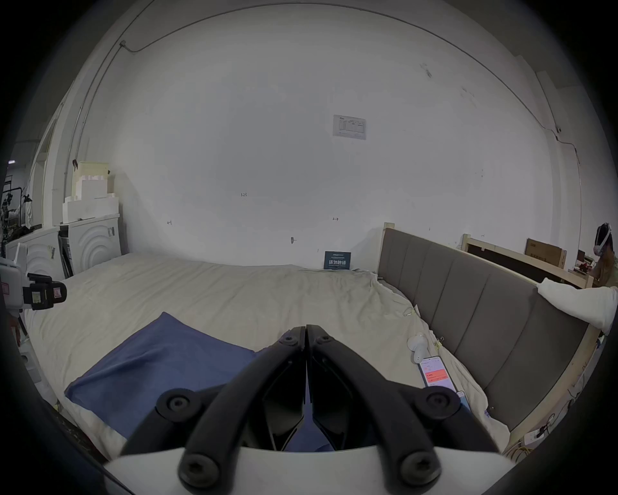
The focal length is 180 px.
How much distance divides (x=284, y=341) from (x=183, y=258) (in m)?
1.468

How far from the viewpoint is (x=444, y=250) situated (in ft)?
1.720

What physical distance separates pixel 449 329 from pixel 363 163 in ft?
3.445

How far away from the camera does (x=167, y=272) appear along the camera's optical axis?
87.1 cm

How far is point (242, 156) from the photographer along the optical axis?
106.3 cm

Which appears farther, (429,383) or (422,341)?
(422,341)

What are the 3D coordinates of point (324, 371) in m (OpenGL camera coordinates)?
(0.007, -0.057, -0.073)

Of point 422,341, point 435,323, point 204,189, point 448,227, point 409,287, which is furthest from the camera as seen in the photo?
point 448,227

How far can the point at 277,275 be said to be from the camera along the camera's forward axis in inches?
40.21

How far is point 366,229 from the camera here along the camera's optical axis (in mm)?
1184

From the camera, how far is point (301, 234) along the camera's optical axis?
118.4 cm

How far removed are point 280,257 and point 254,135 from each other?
0.840 meters

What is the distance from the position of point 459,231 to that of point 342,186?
1068mm

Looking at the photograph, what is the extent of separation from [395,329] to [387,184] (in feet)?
3.077

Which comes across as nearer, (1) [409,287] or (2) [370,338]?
(2) [370,338]

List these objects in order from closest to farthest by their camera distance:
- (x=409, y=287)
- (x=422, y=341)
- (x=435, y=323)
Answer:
(x=422, y=341)
(x=435, y=323)
(x=409, y=287)

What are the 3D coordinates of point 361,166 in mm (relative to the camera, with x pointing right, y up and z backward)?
(340, 536, -1093)

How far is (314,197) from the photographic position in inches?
44.71

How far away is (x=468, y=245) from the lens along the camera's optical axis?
3.823 feet

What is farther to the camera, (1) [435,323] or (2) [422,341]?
(1) [435,323]

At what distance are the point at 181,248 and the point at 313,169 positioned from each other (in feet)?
3.703

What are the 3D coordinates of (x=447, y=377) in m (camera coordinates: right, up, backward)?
(0.368, -0.344, -0.312)

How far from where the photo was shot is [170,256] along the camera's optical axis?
3.880 feet
